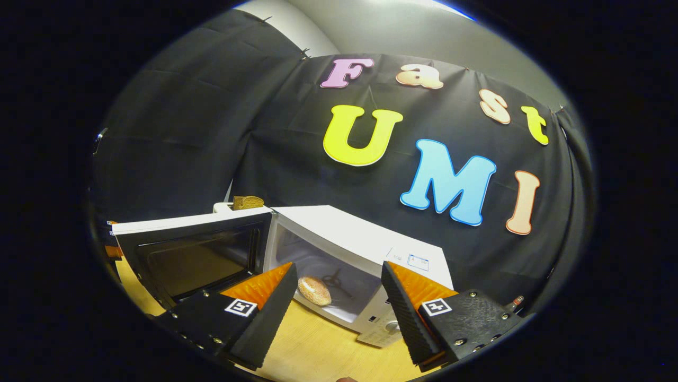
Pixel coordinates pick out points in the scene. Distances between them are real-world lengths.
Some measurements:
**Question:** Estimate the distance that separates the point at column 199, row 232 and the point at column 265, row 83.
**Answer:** About 123.8 cm.

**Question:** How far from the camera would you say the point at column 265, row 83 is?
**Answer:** Depth: 87.8 cm.

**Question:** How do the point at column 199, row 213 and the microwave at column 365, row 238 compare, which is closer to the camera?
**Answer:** The microwave at column 365, row 238 is the nearer one.

